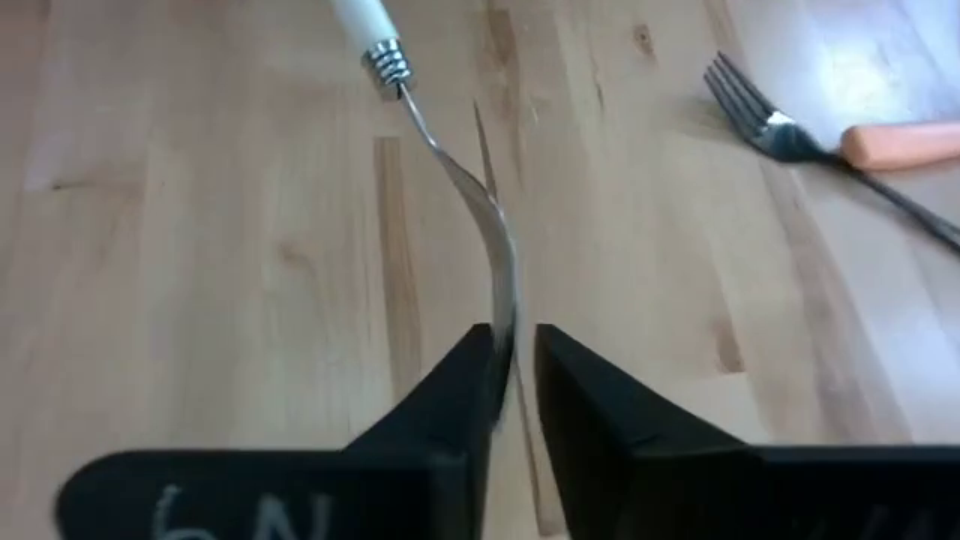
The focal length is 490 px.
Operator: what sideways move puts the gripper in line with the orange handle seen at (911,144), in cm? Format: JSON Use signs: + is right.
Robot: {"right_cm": 17.5}
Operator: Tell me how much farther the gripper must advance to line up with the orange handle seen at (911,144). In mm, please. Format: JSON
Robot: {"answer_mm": 118}
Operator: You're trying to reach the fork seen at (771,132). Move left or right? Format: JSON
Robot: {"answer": "right"}
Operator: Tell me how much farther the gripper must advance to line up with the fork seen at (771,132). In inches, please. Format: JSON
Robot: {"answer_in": 4.9}
